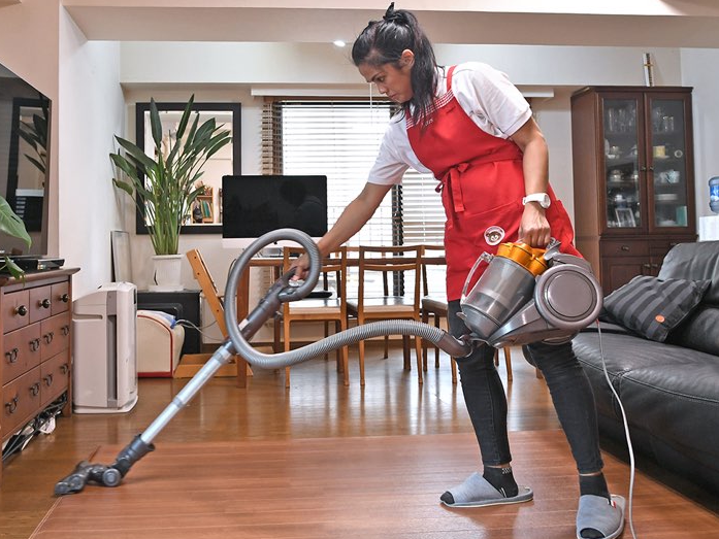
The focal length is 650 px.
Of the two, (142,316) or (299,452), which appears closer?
(299,452)

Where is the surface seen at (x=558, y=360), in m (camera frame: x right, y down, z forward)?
(0.46, 0.21, 1.48)

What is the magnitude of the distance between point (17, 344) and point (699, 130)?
4981 mm

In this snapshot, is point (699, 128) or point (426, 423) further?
point (699, 128)

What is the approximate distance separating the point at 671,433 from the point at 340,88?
4031 mm

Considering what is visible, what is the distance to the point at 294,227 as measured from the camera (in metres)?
4.76

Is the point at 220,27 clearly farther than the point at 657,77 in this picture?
No

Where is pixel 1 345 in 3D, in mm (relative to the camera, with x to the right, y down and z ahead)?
(-1163, 248, 2107)

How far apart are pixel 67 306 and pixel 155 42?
8.92 ft

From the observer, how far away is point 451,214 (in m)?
1.64

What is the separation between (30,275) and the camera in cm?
235

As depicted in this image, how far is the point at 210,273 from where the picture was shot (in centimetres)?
508

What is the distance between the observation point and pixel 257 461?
220 centimetres

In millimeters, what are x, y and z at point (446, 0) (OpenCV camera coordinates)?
(461, -1432, 3443)

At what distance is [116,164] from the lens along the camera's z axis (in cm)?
452

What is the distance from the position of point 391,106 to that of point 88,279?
2795 millimetres

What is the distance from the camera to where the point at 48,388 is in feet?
8.70

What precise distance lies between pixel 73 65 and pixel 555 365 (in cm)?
313

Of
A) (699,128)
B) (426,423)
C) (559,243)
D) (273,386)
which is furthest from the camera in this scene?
(699,128)

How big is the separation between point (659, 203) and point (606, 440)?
10.5 feet

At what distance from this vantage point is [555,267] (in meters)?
1.32

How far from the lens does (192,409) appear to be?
306 cm

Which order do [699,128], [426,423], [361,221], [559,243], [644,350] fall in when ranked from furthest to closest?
[699,128] → [426,423] → [644,350] → [361,221] → [559,243]
